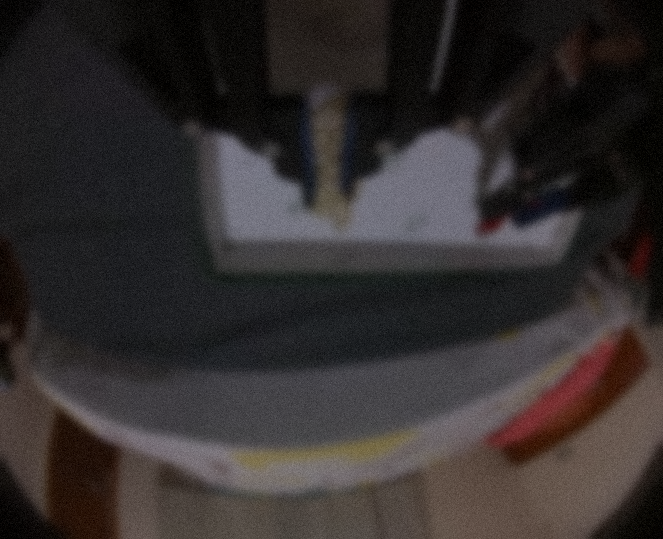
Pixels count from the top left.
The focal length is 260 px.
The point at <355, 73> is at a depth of 105 millimetres.
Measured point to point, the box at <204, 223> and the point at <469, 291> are 253 millimetres apart.
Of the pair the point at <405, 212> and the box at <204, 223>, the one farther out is the point at <405, 212>.
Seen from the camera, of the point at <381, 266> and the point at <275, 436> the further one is the point at <275, 436>.
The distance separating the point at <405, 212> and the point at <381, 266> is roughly 40 millimetres.
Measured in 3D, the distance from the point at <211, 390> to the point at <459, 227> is 292 millimetres.
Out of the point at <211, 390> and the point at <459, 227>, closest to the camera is the point at <459, 227>.
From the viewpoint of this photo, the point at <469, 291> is 241 millimetres away.
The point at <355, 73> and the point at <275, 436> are 314 millimetres apart.
